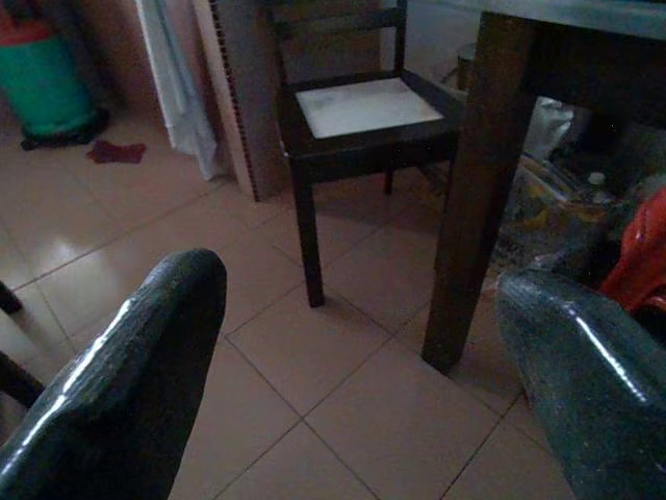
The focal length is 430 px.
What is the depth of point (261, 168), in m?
1.293
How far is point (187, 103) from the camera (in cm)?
123.3
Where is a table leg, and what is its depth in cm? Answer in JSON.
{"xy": [497, 114], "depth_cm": 48.1}
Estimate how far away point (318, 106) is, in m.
0.910
